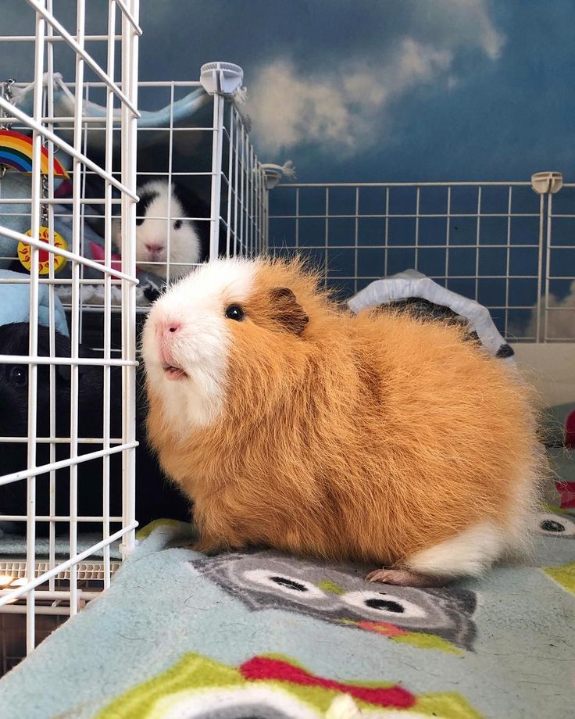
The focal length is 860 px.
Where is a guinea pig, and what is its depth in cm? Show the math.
Position in the image: (336, 427)
Edges: (142, 340), (530, 512)
Span in the image = sqrt((530 - 142)**2 + (512 - 340)**2) = 424 px
True span ~ 22.4 cm
Depth = focal length * true span / span in the image = 860 * 22.4 / 424 = 45.4 cm
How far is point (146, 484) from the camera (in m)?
0.55
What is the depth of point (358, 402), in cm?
45.8
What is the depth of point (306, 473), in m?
0.45
